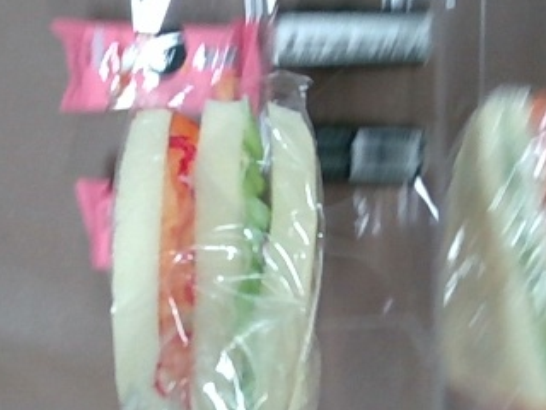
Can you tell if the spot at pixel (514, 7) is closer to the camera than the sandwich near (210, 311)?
No.
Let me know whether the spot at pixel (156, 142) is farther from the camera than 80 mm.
Yes.
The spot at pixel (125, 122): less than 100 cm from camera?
Yes.
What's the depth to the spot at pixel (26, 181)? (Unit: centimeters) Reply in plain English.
The distance between the lens and the spot at pixel (26, 181) is 46.7 cm.
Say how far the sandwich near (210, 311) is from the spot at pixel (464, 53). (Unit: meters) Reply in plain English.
Measured in 3D, the distance from the sandwich near (210, 311) to the spot at pixel (464, 53) is 0.372 m.
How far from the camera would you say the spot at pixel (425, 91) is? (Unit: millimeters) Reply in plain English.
The distance from the camera to the spot at pixel (425, 91) is 460 mm.
